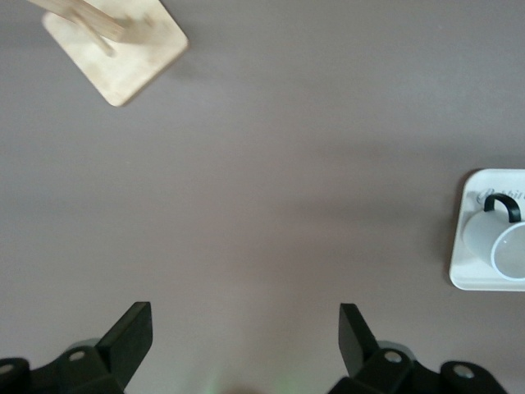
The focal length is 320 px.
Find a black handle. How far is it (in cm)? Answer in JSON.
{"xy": [513, 203], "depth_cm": 46.5}
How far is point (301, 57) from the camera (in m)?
0.487
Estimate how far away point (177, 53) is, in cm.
48.3
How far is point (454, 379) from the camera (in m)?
0.092
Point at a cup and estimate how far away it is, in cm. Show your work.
Pixel: (493, 233)
Opposite edges: (493, 194), (493, 268)
Apparent size = 268 - 194 = 74 px
Real size: about 11.7 cm
Depth = focal length * real size / apparent size = 320 * 11.7 / 74 = 50.6 cm
